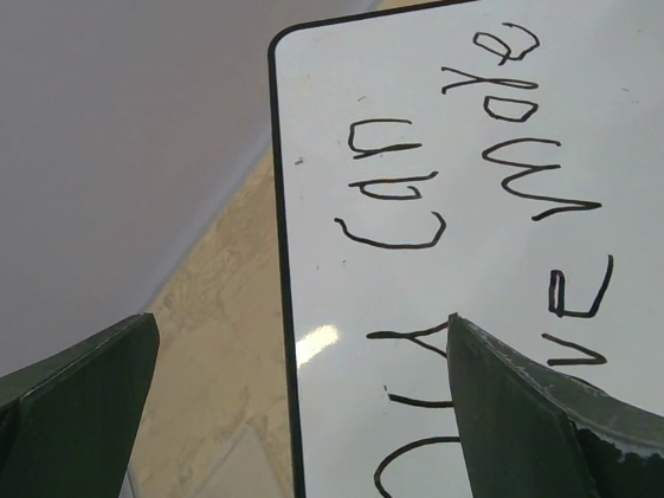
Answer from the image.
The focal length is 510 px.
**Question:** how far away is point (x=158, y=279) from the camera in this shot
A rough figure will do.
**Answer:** Point (x=158, y=279) sits about 28 in away.

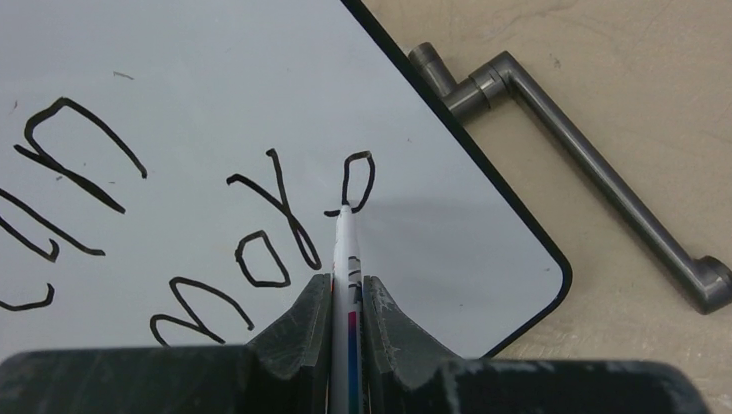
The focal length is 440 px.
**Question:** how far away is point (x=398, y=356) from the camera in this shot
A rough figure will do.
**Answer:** Point (x=398, y=356) sits about 3 in away.

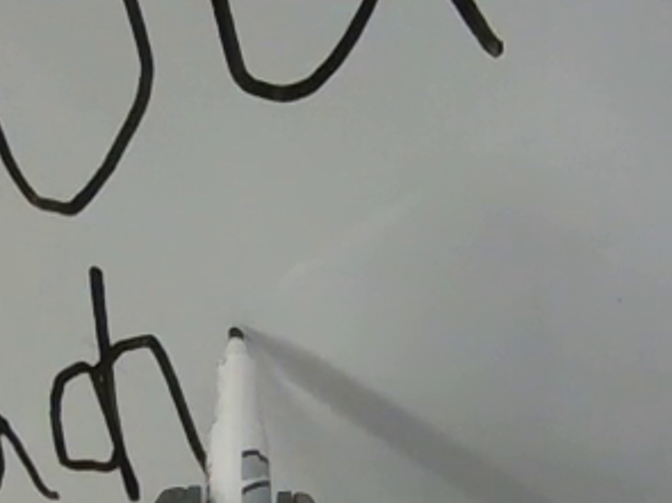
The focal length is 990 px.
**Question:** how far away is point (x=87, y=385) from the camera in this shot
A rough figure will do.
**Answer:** Point (x=87, y=385) sits about 8 in away.

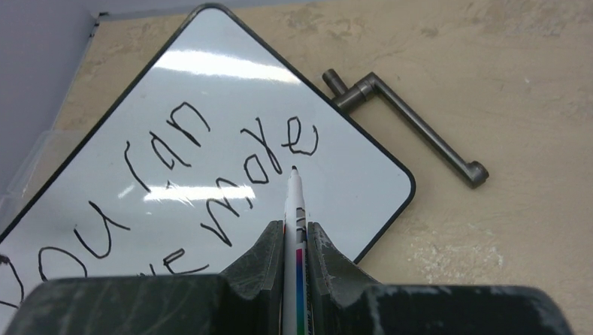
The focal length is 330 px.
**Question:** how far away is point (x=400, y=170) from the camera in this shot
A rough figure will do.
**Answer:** Point (x=400, y=170) sits about 14 in away.

